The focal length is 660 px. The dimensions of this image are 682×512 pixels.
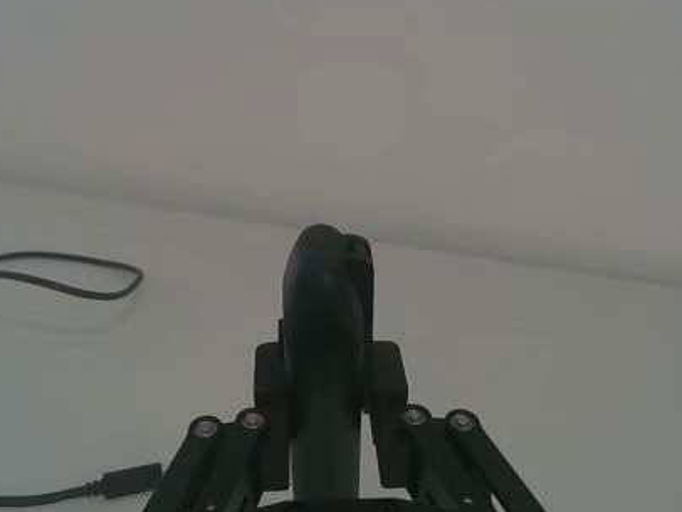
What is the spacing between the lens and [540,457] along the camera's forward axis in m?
0.413

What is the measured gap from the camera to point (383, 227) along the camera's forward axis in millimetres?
655

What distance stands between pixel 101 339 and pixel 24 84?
33.7 cm

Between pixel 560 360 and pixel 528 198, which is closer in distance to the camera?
pixel 560 360

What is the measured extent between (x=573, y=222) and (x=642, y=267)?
76 mm

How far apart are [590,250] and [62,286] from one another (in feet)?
1.532

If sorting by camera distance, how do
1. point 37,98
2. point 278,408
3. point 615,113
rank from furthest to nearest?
point 37,98 > point 615,113 > point 278,408

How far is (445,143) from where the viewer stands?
0.596m

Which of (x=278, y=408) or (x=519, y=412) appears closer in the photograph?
(x=278, y=408)

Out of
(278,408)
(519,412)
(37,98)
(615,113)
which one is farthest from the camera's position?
(37,98)

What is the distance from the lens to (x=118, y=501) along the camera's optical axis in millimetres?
362

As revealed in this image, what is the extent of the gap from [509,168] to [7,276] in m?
0.445

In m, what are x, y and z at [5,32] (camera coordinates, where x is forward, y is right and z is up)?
(0.635, -0.339, 0.226)

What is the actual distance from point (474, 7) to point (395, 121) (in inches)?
4.67

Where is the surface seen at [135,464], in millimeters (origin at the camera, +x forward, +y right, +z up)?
(386, -121, -122)

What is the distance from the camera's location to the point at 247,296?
544 millimetres

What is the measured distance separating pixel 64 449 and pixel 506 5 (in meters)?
0.454

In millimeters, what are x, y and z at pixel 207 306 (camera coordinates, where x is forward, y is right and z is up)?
(530, -108, -40)

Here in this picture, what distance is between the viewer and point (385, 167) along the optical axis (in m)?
0.622

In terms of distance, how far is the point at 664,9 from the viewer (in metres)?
0.501

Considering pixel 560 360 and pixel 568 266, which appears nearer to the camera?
pixel 560 360

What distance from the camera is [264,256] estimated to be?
59.7 centimetres

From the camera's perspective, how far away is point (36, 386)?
439 mm
